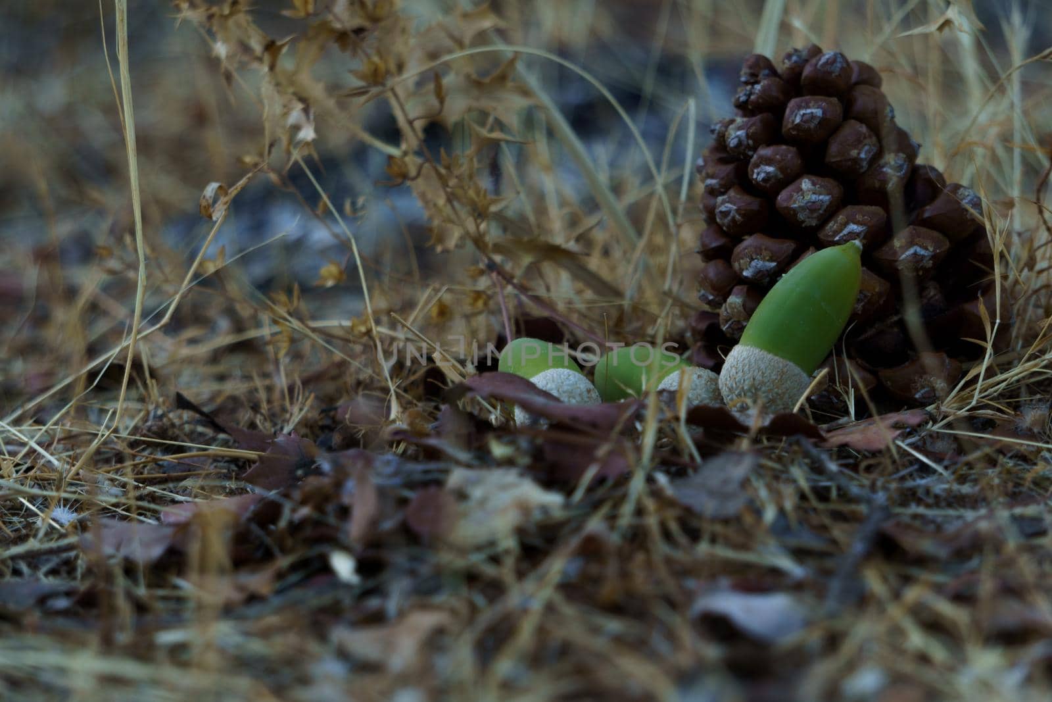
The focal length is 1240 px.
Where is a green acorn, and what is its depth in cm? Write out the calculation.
Pixel: (793, 329)
Endpoints: (730, 403), (857, 241)
Apparent size = sqrt((857 - 730)^2 + (403 - 241)^2) = 206 px
Physical size: about 4.2 cm
Distance from the camera = focal length * physical size / apparent size = 1240 * 4.2 / 206 = 25.3 cm
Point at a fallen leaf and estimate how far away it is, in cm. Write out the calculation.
Pixel: (544, 401)
Endpoints: (452, 389), (626, 420)
Apparent size = sqrt((626 - 452)^2 + (420 - 389)^2) = 177 px
Physical size: about 3.3 cm
Distance from the camera = focal length * physical size / apparent size = 1240 * 3.3 / 177 = 23.1 cm
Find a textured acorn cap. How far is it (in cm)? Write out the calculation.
Pixel: (561, 391)
Endpoints: (515, 412), (588, 380)
Apparent size = sqrt((588 - 515)^2 + (412 - 380)^2) = 80 px
Physical size: about 1.7 cm
Distance from the camera = focal length * physical size / apparent size = 1240 * 1.7 / 80 = 26.4 cm
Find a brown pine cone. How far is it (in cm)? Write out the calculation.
Pixel: (830, 199)
Endpoints: (741, 66), (956, 379)
Apparent size = sqrt((956 - 741)^2 + (379 - 66)^2) = 380 px
Physical size: about 8.2 cm
Distance from the camera = focal length * physical size / apparent size = 1240 * 8.2 / 380 = 26.8 cm
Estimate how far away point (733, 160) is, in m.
0.277
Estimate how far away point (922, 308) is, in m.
0.272
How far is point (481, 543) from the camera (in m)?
0.207
